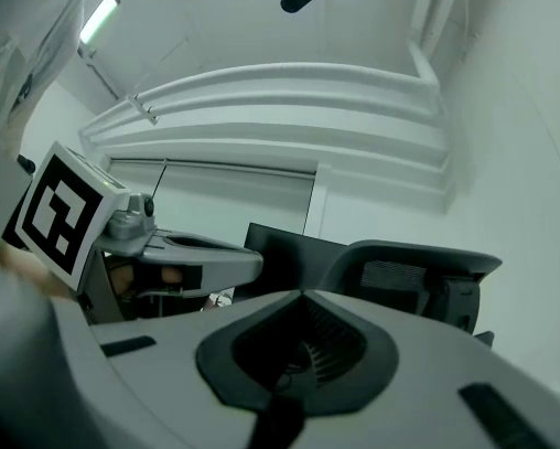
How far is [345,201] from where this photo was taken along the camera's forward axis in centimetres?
102.2

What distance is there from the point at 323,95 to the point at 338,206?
2.260 ft

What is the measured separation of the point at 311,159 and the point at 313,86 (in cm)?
48.1

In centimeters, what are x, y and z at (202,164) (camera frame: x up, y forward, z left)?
(52.4, 139.6, 71.1)

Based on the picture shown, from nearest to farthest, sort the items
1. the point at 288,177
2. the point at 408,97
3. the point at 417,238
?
the point at 408,97
the point at 417,238
the point at 288,177

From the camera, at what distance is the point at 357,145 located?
1.00 metres

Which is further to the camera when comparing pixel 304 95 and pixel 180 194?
pixel 180 194

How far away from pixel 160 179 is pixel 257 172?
3.586 feet

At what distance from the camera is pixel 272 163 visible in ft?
4.06

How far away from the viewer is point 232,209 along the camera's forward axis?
1.31 meters

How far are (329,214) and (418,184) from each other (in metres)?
0.70

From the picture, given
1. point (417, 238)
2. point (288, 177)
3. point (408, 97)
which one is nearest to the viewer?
point (408, 97)

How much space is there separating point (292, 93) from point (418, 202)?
1.09 metres

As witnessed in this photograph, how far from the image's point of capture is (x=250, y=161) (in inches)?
50.27

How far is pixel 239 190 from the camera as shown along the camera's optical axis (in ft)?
4.35

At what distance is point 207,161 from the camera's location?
4.599ft

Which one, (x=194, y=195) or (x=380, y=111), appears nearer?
(x=380, y=111)

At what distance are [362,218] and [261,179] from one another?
81.4 centimetres

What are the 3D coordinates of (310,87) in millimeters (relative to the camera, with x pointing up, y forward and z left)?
(778, 761, -156)

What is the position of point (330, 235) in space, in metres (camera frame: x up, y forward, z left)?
(-0.072, 1.010, -0.312)

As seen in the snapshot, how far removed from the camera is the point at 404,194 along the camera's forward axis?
3.069ft

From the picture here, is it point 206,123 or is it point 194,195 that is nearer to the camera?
point 206,123

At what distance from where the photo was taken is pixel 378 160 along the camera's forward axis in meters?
0.98
